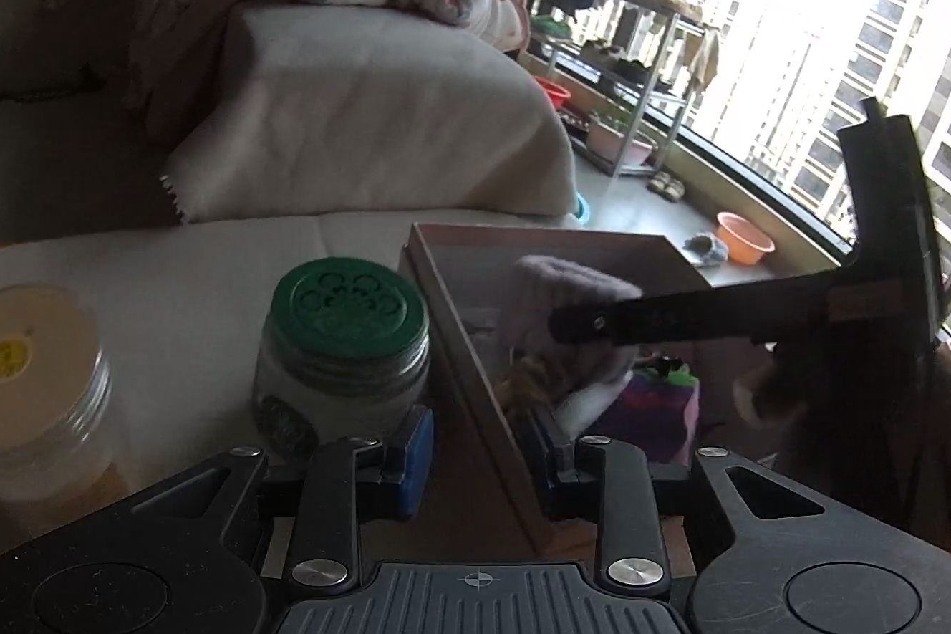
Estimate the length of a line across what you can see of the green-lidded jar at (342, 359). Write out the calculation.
Actual size ≈ 7.0 cm
Endpoints: (261, 346), (425, 374)
Size in pixels = √((425 − 261)² + (374 − 346)²) = 166 px
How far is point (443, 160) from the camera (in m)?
0.420
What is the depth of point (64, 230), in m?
0.396
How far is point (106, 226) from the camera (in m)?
0.418
